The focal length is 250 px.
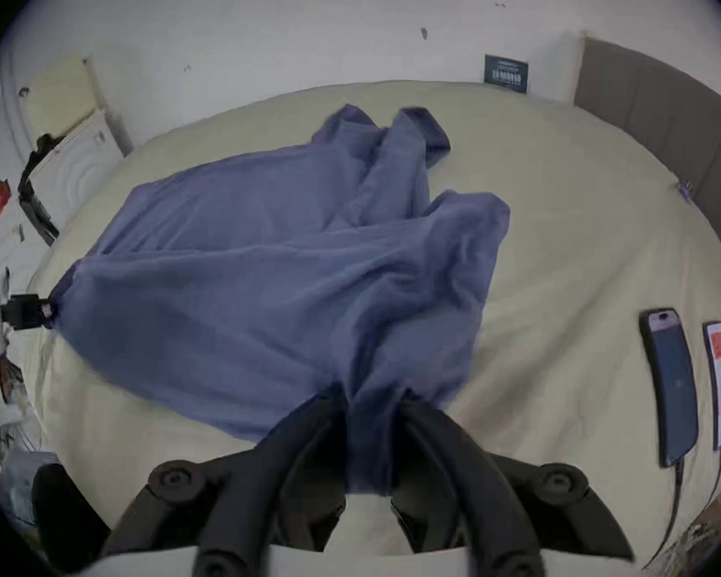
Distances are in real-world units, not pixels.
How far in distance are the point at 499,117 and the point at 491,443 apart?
0.515 meters

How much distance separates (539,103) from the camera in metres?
0.441

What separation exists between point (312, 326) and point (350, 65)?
947 mm

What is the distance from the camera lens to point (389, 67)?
634 millimetres

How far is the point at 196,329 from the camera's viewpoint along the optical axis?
0.166 metres

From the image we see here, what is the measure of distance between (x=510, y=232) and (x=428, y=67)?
845 millimetres

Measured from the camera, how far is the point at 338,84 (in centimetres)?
68.9

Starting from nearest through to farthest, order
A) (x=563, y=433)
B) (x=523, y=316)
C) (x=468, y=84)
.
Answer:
(x=563, y=433), (x=523, y=316), (x=468, y=84)

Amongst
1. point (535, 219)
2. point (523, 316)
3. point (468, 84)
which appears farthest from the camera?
point (468, 84)

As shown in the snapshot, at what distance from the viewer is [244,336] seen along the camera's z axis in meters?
0.158

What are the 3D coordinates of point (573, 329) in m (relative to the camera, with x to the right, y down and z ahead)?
(0.154, 0.032, 0.135)

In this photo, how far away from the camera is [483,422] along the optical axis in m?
0.120

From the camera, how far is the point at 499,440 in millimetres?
112

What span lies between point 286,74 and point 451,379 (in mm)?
1065

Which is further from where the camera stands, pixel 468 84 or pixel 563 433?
pixel 468 84

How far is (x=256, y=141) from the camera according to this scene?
0.385 m

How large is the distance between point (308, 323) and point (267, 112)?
0.659 m

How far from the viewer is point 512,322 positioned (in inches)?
5.85

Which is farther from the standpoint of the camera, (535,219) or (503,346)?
(535,219)

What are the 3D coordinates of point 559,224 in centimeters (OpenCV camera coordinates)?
(19.6, -6.1, 18.6)

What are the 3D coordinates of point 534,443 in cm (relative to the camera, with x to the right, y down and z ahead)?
(10.2, 9.5, 10.5)

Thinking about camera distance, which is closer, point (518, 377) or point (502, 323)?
point (518, 377)
